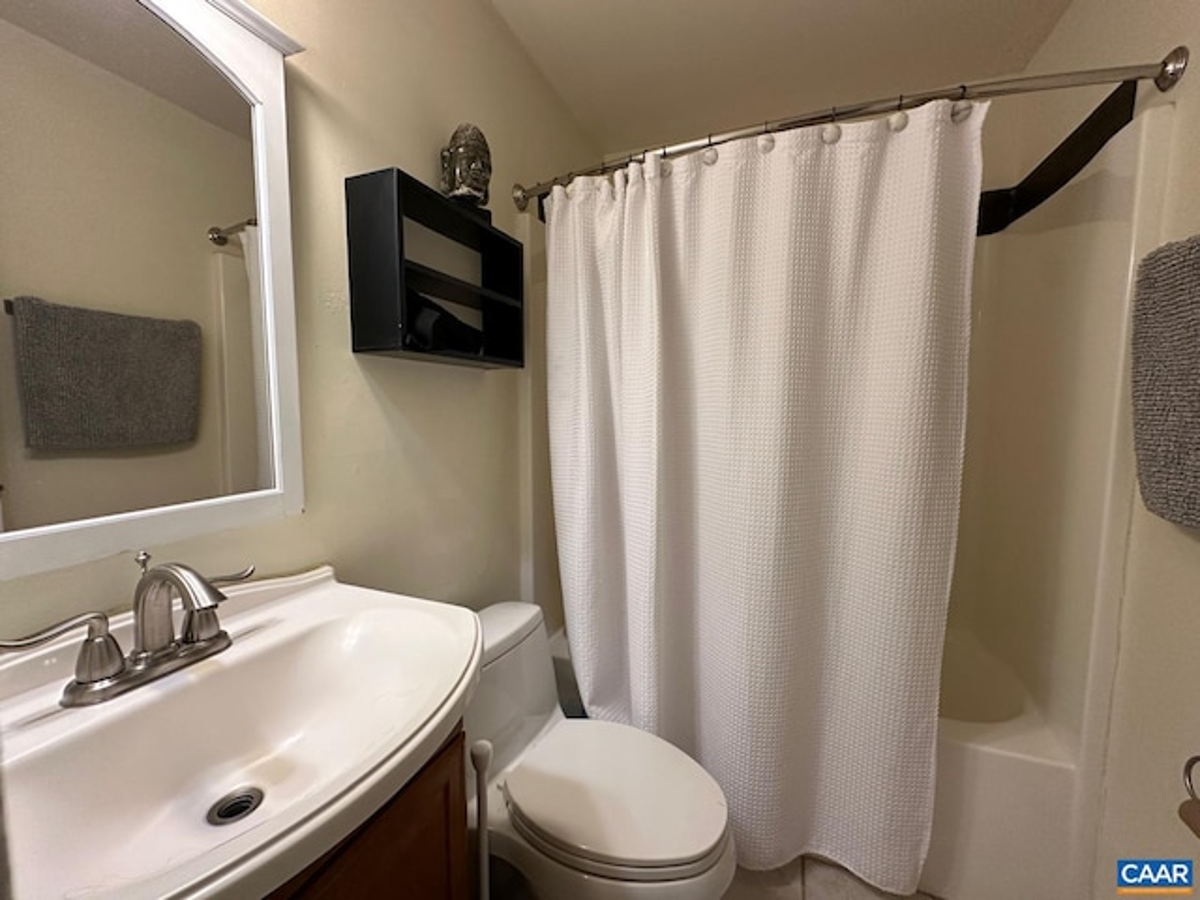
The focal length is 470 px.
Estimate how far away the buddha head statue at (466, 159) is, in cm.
117.6
